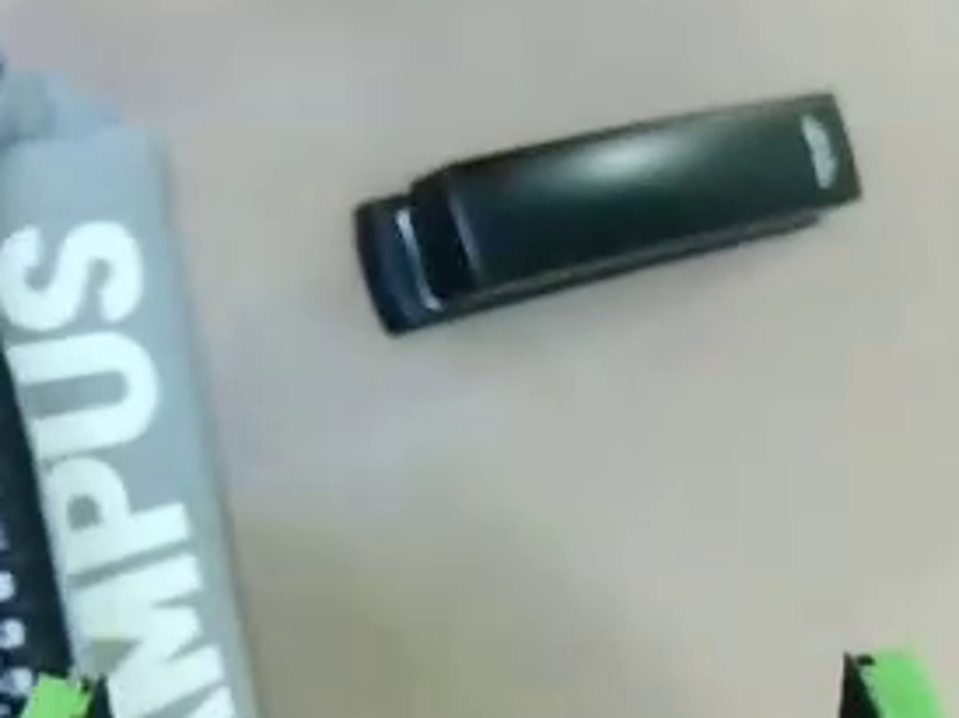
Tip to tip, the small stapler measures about 4.7 inches.
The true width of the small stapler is 1.2 inches.
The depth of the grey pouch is 7.9 inches.
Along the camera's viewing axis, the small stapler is 10.4 inches out.
